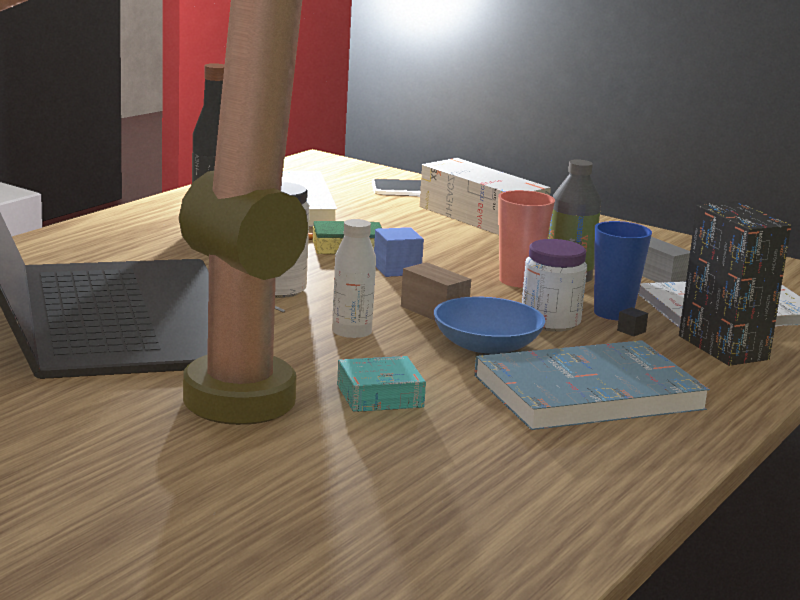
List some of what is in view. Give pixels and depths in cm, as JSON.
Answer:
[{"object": "cup", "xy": [520, 230], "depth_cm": 177.7}]

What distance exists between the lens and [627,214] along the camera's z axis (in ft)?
7.378

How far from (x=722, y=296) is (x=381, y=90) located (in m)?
1.004

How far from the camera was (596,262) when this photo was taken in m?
1.709

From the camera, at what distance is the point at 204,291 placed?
169.2 centimetres

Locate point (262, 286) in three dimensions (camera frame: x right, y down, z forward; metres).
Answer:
(-0.132, -0.013, 1.361)

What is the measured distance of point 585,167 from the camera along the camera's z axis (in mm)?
1801

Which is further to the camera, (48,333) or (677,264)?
(677,264)

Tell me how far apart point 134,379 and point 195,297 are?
22.4cm

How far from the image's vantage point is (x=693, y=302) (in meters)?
1.646

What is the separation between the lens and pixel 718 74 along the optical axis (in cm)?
210.7

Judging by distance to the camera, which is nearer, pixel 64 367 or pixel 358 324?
pixel 64 367

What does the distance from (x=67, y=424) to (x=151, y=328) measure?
232 millimetres

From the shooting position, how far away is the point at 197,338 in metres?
1.551

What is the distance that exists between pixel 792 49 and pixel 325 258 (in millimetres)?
749

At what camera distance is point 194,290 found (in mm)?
1693

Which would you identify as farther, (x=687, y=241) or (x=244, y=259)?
(x=687, y=241)

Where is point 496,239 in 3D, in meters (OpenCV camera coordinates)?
(0.136, -0.085, 1.997)
